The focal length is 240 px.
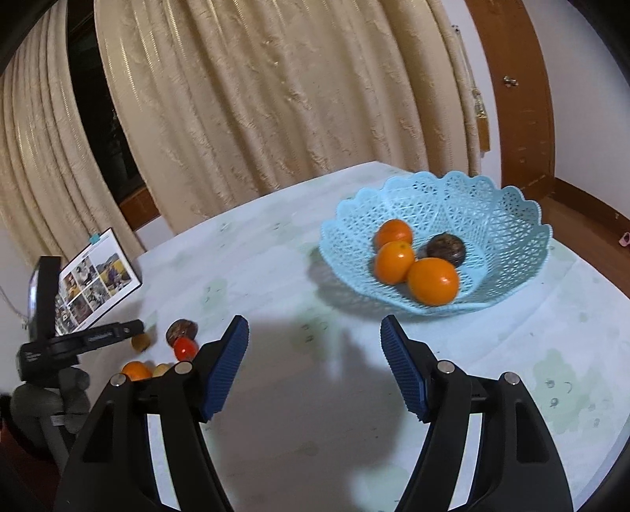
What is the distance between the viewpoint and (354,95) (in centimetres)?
64.6

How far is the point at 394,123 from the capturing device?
70.8cm

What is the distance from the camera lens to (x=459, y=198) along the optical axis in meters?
0.246

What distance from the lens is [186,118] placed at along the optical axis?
499 mm

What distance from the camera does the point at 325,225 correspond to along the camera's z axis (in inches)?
9.25

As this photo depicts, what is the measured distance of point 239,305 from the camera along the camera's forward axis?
26.8cm

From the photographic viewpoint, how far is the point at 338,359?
175 mm

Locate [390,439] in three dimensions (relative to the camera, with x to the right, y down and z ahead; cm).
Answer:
(4.8, 11.1, 11.2)

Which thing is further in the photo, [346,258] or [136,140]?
[136,140]

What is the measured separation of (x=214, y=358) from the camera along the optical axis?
0.261 ft

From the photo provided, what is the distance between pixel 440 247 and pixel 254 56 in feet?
2.452

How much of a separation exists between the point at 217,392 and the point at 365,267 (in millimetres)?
184

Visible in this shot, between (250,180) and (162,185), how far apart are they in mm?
293

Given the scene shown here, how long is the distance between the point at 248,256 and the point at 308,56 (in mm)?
680

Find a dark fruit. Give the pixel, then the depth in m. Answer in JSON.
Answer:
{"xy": [445, 247], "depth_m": 0.196}

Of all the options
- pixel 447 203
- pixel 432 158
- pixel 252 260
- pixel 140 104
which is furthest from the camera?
pixel 432 158

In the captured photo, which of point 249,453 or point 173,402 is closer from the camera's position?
point 173,402

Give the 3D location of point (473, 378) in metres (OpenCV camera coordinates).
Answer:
(0.060, 0.045, 0.067)

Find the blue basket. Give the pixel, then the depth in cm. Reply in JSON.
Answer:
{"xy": [508, 220], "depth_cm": 18.7}

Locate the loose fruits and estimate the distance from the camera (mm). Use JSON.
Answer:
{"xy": [180, 332], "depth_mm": 228}

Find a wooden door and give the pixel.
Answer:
[519, 91]
